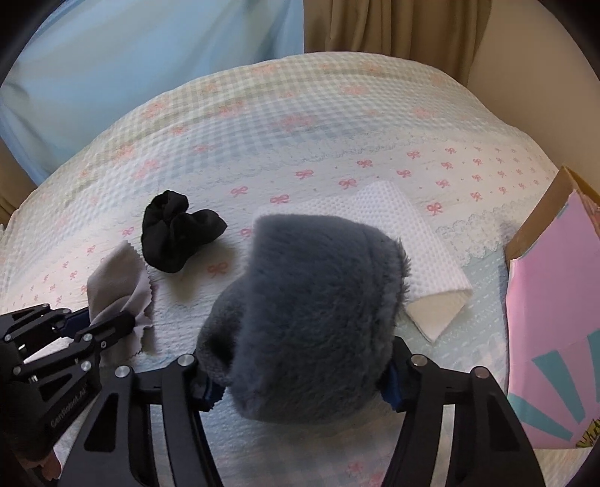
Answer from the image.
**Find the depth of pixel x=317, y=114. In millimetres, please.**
roughly 259 millimetres

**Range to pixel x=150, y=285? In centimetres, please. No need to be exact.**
roughly 15 centimetres

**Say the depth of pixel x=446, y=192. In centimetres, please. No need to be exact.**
roughly 18 centimetres

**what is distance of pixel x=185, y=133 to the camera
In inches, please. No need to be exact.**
roughly 11 inches

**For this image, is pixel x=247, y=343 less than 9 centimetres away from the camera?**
yes

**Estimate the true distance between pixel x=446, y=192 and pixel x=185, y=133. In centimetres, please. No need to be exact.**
roughly 34 centimetres

